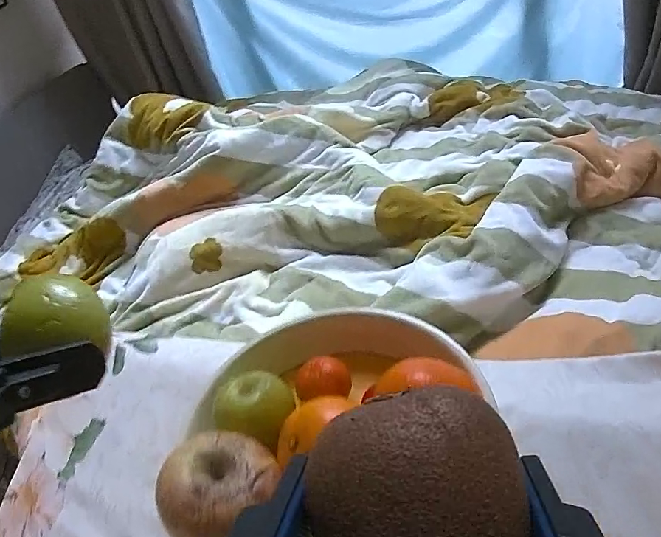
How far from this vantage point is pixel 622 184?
2.023 feet

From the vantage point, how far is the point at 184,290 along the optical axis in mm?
750

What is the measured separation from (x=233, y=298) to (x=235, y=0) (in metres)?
1.16

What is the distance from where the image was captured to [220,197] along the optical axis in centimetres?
90.1

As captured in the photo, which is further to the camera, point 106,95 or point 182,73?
point 106,95

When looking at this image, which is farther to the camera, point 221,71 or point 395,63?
point 221,71

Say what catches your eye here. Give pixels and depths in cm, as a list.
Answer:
- kiwi (419, 513): 7.7 cm

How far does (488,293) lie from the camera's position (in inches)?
19.13

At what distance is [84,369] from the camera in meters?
0.15

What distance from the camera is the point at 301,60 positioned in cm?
142.5

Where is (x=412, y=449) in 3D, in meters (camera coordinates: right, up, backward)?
(0.016, -0.037, -0.086)

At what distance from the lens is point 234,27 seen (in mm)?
1399

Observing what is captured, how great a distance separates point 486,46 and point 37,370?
4.546 ft

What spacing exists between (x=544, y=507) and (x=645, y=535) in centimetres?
17.2

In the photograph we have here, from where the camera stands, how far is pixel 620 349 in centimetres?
39.0

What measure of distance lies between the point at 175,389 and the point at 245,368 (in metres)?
0.09

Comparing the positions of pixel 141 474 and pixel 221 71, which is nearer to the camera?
pixel 141 474

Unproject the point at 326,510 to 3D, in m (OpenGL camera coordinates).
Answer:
(-0.002, -0.052, -0.088)
